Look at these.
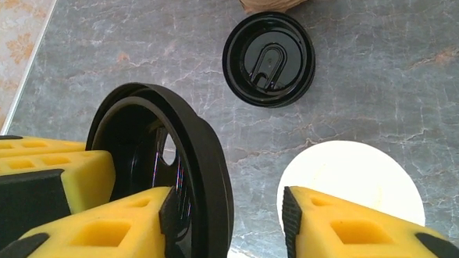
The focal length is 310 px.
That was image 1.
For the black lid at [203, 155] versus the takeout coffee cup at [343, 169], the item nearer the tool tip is the black lid.
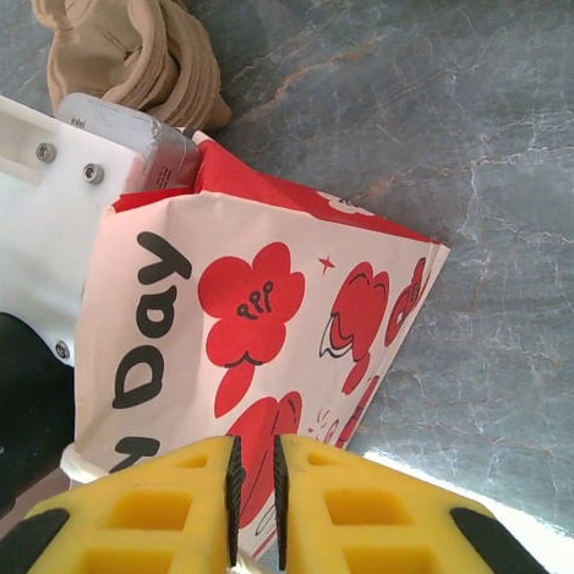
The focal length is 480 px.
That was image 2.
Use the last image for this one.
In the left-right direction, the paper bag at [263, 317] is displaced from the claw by 2 mm right.
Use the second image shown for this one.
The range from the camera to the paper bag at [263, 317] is 150 mm.
